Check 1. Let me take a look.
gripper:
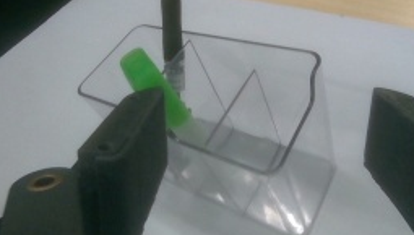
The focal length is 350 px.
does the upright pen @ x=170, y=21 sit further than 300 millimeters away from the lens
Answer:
No.
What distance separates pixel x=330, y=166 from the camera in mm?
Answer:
223 millimeters.
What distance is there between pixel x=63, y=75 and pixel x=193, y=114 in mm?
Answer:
245 millimeters.
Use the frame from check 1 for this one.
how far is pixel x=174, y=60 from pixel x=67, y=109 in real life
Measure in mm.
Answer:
203 millimeters.
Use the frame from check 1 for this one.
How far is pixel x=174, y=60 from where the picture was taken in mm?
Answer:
208 millimeters.
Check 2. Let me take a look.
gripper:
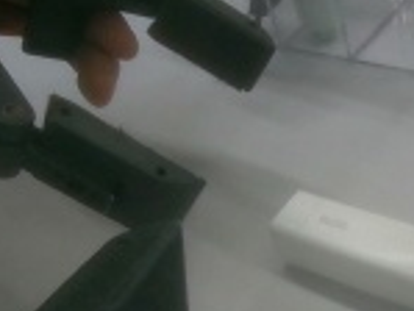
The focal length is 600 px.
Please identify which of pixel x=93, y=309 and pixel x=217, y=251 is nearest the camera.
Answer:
Pixel x=93, y=309.
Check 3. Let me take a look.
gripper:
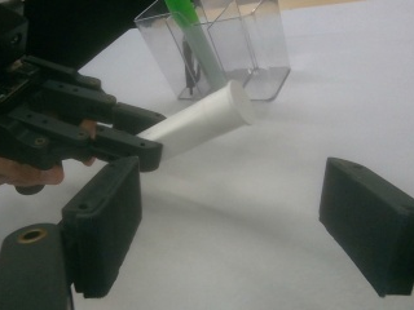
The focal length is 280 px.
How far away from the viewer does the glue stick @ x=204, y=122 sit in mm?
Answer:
155 millimeters.
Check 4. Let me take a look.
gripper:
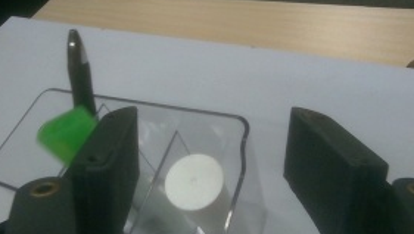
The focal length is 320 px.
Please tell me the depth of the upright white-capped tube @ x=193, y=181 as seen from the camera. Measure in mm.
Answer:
143 millimeters.
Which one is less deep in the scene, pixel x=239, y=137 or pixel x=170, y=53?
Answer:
Pixel x=239, y=137.
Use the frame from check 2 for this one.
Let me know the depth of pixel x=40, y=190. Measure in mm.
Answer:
285 millimeters.
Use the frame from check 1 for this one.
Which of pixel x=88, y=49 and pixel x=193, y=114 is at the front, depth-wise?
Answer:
Pixel x=193, y=114.
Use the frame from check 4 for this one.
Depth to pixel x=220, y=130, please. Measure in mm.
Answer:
153 millimeters.
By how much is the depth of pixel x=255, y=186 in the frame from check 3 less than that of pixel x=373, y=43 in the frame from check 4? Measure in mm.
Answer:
99 millimeters.
